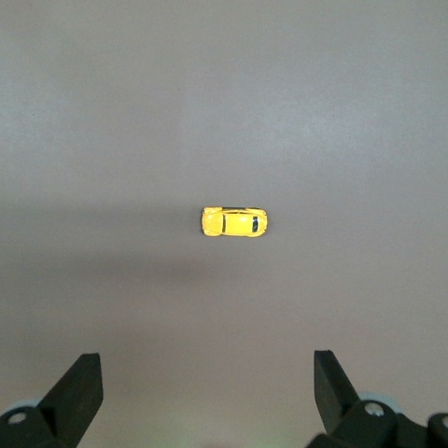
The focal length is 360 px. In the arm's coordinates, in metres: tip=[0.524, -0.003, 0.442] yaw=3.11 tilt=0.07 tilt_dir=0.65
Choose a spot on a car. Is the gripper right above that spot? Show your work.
Car: at (234, 222)
Going straight down, the gripper lands at: (237, 222)
Error right in the picture: about -0.004 m
Error up in the picture: about -0.001 m
Picture right, in the arm's axes = (cos(yaw), sin(yaw)) = (cos(3.11), sin(3.11)) = (-1.000, 0.032)
Picture up, in the arm's axes = (-sin(yaw), cos(yaw)) = (-0.032, -1.000)
Move = error right * picture right + error up * picture up = -0.004 * (-1.000, 0.032) + (-0.001) * (-0.032, -1.000) = (0.004, 0.001) m
Target = tip + move = (0.524, -0.003) + (0.004, 0.001) = (0.528, -0.002) m
Distance to move = sqrt(0.004^2 + 0.001^2) = 0.004 m
Lined up (within 0.02 m)? 0.004 < 0.02, so yes
